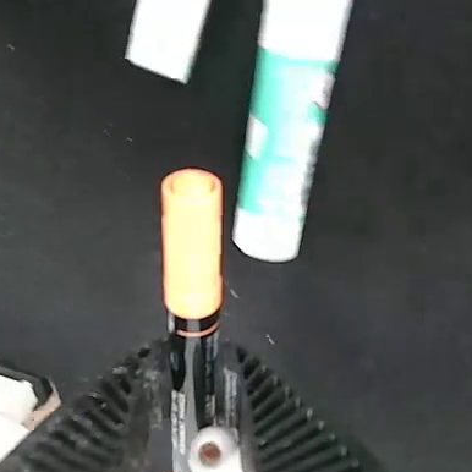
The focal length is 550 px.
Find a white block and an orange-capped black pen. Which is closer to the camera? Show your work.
White block: at (166, 29), depth: about 14.9 cm
Orange-capped black pen: at (191, 245), depth: about 11.3 cm
Comparison: 11.3 < 14.9
Closer to the camera: orange-capped black pen
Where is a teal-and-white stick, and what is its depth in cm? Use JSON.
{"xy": [285, 136], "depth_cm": 16.2}
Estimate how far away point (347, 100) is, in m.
0.168
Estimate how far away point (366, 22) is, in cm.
15.6
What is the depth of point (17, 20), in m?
0.161
